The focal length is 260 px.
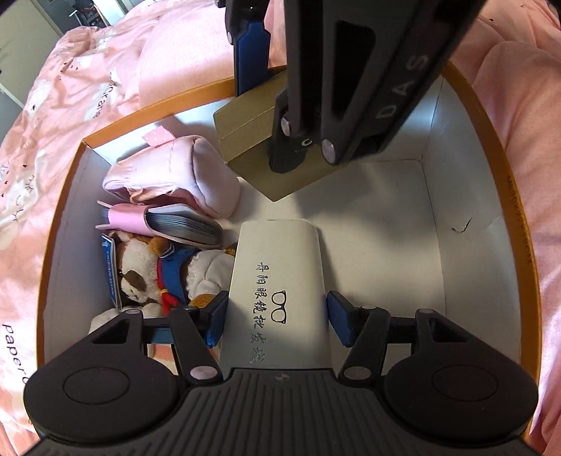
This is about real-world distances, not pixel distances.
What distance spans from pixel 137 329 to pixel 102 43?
820 millimetres

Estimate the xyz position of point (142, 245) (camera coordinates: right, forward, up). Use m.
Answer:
(-0.098, 0.169, -0.007)

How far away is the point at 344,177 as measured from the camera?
0.665 ft

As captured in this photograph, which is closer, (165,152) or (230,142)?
(230,142)

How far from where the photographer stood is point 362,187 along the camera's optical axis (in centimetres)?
19.7

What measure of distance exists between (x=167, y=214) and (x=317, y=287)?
0.342ft

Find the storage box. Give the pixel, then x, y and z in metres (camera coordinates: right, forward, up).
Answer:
(433, 140), at (0.110, 0.158, 0.068)

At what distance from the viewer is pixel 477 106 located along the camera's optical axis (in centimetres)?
9.6

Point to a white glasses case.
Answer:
[277,267]

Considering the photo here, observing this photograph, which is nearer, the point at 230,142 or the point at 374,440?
the point at 374,440

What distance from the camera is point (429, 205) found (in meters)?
0.180

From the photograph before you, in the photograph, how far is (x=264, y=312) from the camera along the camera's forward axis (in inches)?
4.91

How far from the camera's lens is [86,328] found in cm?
15.3

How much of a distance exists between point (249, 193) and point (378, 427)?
18.6cm

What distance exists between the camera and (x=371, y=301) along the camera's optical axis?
0.165m

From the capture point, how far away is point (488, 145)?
0.095 metres

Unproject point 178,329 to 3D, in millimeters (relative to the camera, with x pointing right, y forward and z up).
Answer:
(-36, 83, -33)

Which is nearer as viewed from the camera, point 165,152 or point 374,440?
point 374,440

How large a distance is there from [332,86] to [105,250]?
0.196 m
